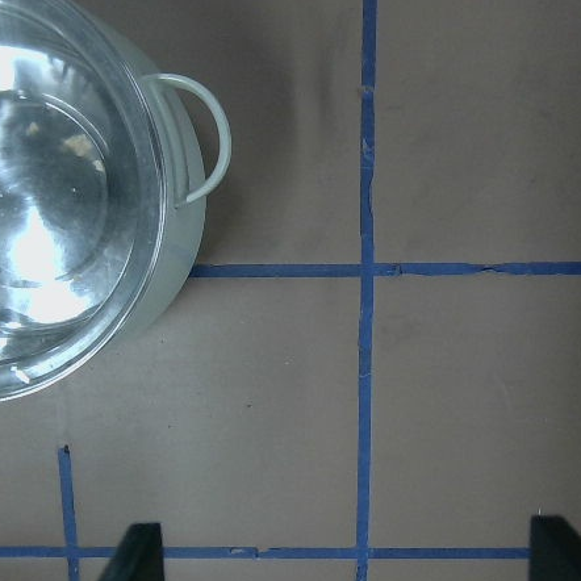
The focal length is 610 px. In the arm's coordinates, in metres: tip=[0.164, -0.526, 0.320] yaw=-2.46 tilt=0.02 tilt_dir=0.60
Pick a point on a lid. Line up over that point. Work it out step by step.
Lid: at (19, 155)
Going straight down, the gripper lands at: (321, 341)
Offset right in the picture ≈ -0.186 m
Offset up in the picture ≈ 0.136 m
Picture right, in the arm's axes = (cos(yaw), sin(yaw)) = (cos(-2.46), sin(-2.46)) = (-0.777, -0.630)
Picture up, in the arm's axes = (-sin(yaw), cos(yaw)) = (0.630, -0.777)
Move = offset right × picture right + offset up × picture up = -0.186 × (-0.777, -0.630) + 0.136 × (0.630, -0.777) = (0.230, 0.012) m
Goal = tip + move = (0.164, -0.526) + (0.230, 0.012) = (0.394, -0.514) m
Distance to move = √(0.230² + 0.012²) = 0.230 m
Lined up before moving (within 0.02 m)? 0.230 ≥ 0.02, so no
